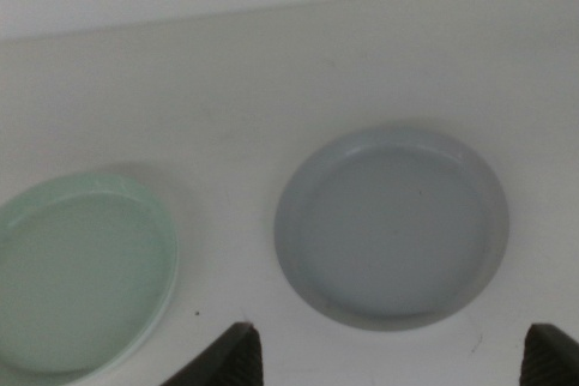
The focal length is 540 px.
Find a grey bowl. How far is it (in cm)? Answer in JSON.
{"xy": [391, 224], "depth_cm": 44.0}
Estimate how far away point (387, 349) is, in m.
0.391
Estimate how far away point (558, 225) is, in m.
0.423
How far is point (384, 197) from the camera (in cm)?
45.4
